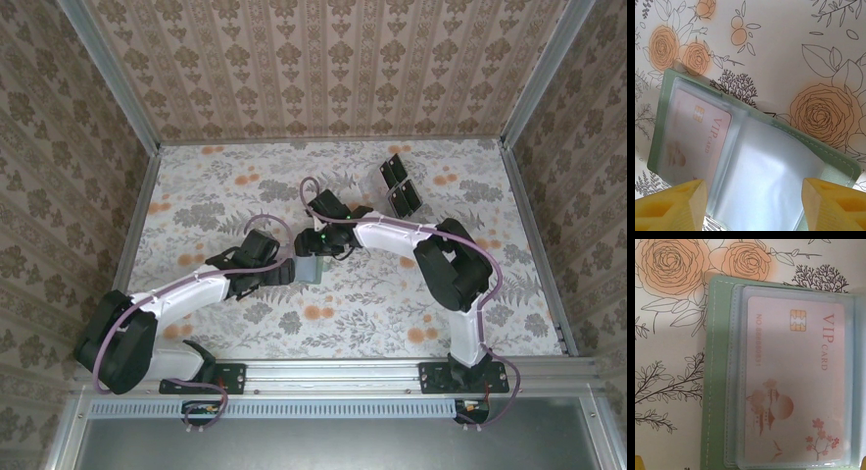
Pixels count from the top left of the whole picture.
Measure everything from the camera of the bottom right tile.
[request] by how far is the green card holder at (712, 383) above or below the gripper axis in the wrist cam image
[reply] Up: 1.6 centimeters.
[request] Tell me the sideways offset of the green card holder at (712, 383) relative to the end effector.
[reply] Left: 2.5 centimeters.
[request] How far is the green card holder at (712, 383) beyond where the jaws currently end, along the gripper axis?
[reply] 3.9 centimeters.
